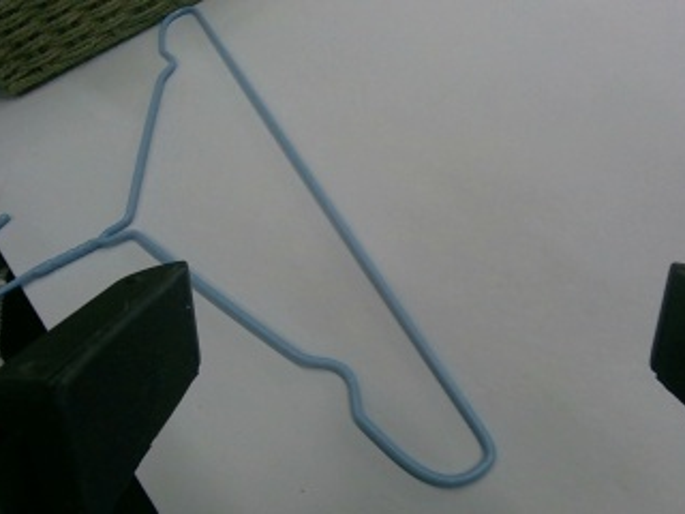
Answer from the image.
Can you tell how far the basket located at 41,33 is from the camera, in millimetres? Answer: Roughly 335mm.
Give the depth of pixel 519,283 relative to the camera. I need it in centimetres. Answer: Roughly 21.7cm.
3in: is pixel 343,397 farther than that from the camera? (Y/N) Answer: Y.
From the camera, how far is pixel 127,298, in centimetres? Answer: Roughly 7.7cm.
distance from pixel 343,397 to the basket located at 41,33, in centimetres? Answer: Roughly 32.7cm.
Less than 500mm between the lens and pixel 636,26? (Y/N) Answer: Y.
